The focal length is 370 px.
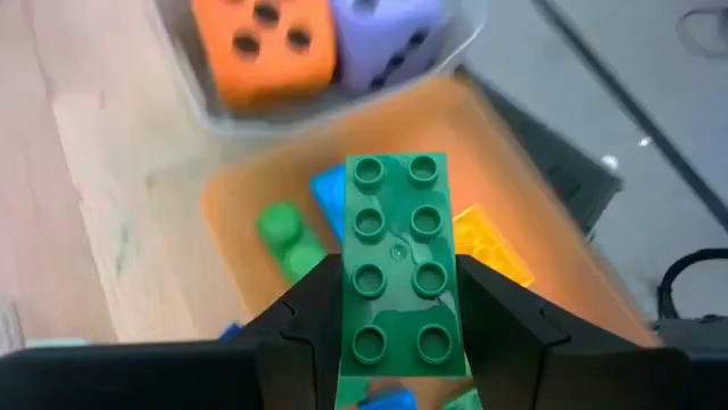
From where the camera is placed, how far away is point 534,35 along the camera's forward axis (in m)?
1.474

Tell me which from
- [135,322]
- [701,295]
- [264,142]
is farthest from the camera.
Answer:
[701,295]

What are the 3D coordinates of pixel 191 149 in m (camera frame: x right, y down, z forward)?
(-0.136, -0.045, 0.285)

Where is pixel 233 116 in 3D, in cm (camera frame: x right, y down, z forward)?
(-8.9, -6.0, 24.5)

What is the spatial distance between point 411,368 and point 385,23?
0.712 feet

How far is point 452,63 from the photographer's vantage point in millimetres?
245

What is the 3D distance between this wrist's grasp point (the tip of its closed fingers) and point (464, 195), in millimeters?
186

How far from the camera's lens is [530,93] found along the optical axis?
1371mm

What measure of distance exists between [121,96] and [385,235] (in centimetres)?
30.1

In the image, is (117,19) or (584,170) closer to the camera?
(117,19)

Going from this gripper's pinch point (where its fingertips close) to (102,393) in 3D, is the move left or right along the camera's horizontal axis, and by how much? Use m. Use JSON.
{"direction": "left", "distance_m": 0.036}

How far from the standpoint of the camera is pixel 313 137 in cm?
23.3

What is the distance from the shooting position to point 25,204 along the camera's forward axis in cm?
26.2

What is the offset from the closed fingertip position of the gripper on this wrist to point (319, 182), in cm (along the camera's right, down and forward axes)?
(-4.1, -3.4, 12.6)

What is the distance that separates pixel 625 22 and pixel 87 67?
6.323 feet

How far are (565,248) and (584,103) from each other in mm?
1383

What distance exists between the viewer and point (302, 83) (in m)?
0.238

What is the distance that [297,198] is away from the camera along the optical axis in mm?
255

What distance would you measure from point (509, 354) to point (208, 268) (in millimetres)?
231

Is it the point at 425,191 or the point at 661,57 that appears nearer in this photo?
the point at 425,191

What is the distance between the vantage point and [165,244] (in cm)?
25.9

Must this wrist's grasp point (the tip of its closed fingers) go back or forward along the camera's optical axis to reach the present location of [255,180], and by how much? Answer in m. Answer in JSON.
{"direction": "forward", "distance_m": 0.121}

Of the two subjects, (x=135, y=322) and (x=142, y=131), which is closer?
(x=135, y=322)

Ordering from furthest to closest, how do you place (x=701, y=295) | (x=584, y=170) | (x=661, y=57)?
(x=661, y=57), (x=701, y=295), (x=584, y=170)

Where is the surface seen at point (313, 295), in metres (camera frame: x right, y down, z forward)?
(-0.011, 0.019, 0.077)

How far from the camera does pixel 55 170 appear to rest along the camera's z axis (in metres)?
0.272

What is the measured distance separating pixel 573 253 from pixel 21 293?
14.55 inches
